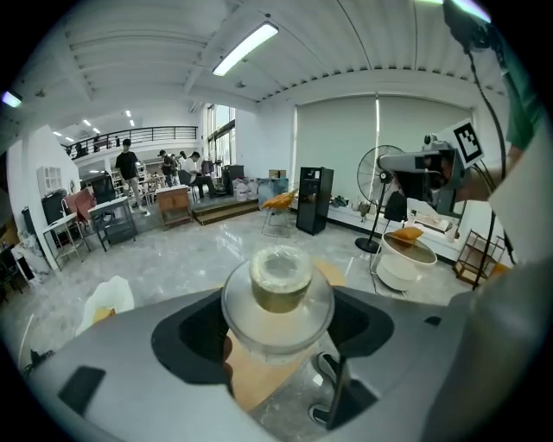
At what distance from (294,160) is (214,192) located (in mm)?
2406

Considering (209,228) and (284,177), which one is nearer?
(209,228)

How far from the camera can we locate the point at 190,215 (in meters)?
2.681

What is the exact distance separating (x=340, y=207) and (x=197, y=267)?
2.667 metres

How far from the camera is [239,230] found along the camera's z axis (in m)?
2.358

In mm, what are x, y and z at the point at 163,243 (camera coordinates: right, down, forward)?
(-1893, 402, 1799)

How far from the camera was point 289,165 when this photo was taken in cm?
305.5

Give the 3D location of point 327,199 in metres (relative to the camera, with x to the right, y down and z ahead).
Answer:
(0.901, -0.342, 2.158)

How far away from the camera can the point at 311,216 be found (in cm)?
213.7

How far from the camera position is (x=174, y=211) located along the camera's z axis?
2498 mm

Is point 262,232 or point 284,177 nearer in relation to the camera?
point 262,232

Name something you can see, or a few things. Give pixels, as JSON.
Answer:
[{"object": "container", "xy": [277, 297]}]

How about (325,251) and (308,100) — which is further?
(308,100)

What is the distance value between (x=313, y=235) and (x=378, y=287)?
129.8 centimetres

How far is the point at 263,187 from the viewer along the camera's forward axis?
3121mm

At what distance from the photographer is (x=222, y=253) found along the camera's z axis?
1.673 meters

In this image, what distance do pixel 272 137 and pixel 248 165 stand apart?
4.357 feet

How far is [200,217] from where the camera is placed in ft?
8.670
